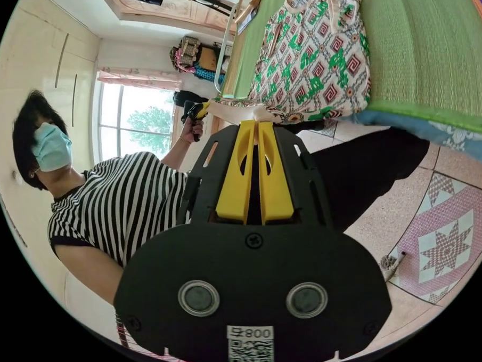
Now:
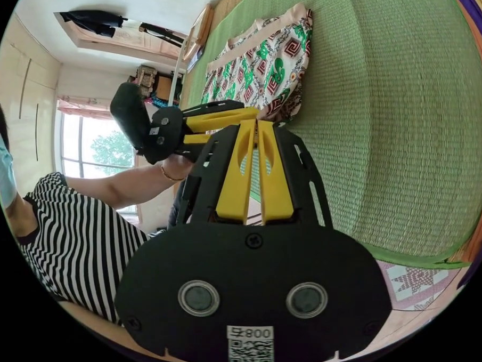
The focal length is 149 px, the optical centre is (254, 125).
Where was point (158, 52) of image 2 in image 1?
[203, 23]
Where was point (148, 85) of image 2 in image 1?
[191, 54]
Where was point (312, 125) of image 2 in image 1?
[375, 46]
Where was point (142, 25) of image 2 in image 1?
out of view
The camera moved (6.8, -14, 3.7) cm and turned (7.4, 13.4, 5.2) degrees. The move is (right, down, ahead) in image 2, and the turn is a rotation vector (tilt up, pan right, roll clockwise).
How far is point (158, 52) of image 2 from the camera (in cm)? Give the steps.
Match in image 1: (203, 23)
Lens distortion: too large to triangulate
Estimated depth ≈ 171.2 cm
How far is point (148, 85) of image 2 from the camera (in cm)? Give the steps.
Match in image 1: (191, 54)
Lens distortion: too large to triangulate
Estimated depth ≈ 196.9 cm
